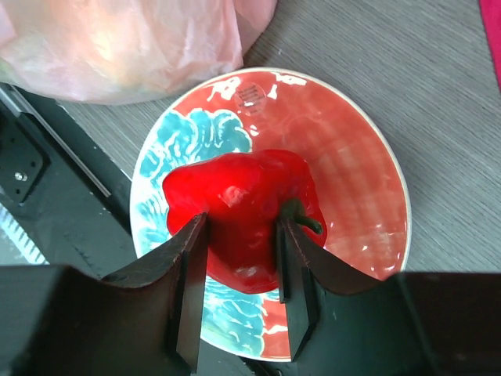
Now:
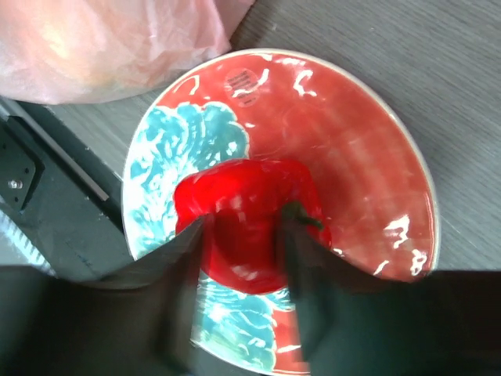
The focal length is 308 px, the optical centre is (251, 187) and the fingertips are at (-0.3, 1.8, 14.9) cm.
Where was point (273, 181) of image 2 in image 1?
[276, 174]
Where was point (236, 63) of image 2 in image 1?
[247, 78]
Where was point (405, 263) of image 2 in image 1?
[381, 255]
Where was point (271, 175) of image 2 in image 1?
[274, 169]
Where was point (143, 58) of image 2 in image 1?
[173, 65]
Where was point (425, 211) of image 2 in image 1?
[399, 209]
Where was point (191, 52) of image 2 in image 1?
[210, 66]
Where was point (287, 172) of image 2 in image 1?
[287, 169]
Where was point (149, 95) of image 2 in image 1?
[162, 101]
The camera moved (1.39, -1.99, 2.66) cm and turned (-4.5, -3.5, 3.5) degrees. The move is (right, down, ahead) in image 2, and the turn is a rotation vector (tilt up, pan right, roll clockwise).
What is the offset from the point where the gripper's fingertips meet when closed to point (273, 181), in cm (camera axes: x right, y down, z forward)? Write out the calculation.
Same point in image 1: (276, 174)
Lens distortion: small
With the camera's turn undone = (276, 174) rotated by (4.5, 3.5, -3.5) degrees = (294, 147)
Disparity in y = 147 − 181 = -34 px
Pixels from centre = 147 − 187 = -40 px
Depth = (focal length × move down − pixels from centre × move ahead) ÷ disparity = (308 × (-1.99) − (-40) × 2.66) ÷ (-34) = (-612.92 − (-106.4)) ÷ (-34) = -506.52 ÷ (-34) = 14.9 cm
Right of the camera = (x − centre x) × depth ÷ focal length = (273 − 251) × 14.9 ÷ 308 = 1.1 cm
Down from the camera = (y − centre y) × depth ÷ focal length = (181 − 187) × 14.9 ÷ 308 = -0.3 cm
From the fingertips = (right, down, depth) − fingertips = (1.1, -0.3, 14.9) − (-0.3, 1.8, 14.9) = (1.4, -2.1, 0.0) cm
Between the fingers? no
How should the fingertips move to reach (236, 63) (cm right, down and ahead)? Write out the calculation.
Same point in image 1: (247, 78)
Lens distortion: small
With the camera's turn undone = (247, 78) rotated by (4.5, 3.5, -3.5) degrees = (258, 50)
Disparity in x = 258 − 236 = 22 px
Pixels from centre = 258 − 251 = 7 px
Depth = (focal length × move right − pixels from centre × move ahead) ÷ disparity = (308 × 1.39 − 7 × 2.66) ÷ 22 = (428.12 − 18.62) ÷ 22 = 409.5 ÷ 22 = 18.6 cm
Right of the camera = (x − centre x) × depth ÷ focal length = (236 − 251) × 18.6 ÷ 308 = -0.9 cm
Down from the camera = (y − centre y) × depth ÷ focal length = (63 − 187) × 18.6 ÷ 308 = -7.5 cm
From the fingertips = (right, down, depth) − fingertips = (-0.9, -7.5, 18.6) − (-0.3, 1.8, 14.9) = (-0.6, -9.3, 3.7) cm
Between the fingers? no
